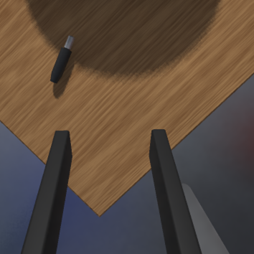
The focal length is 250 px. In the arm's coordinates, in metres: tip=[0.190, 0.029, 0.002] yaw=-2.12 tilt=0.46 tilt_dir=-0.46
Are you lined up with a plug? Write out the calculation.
Plug: at (62, 60)
Going straight down, the gripper lands at: (113, 122)
Offset right in the picture ≈ -0.039 m
Offset up in the picture ≈ 0.051 m
Picture right, in the arm's axes = (cos(yaw), sin(yaw)) = (cos(-2.12), sin(-2.12)) = (-0.522, -0.853)
Picture up, in the arm's axes = (-sin(yaw), cos(yaw)) = (0.853, -0.522)
Move = offset right × picture right + offset up × picture up = -0.039 × (-0.522, -0.853) + 0.051 × (0.853, -0.522) = (0.064, 0.007) m
New position = tip + move = (0.190, 0.029) + (0.064, 0.007) = (0.254, 0.036) m
Length of the move = √(0.064² + 0.007²) = 0.064 m
Lined up (within 0.02 m)? 0.064 ≥ 0.02, so no
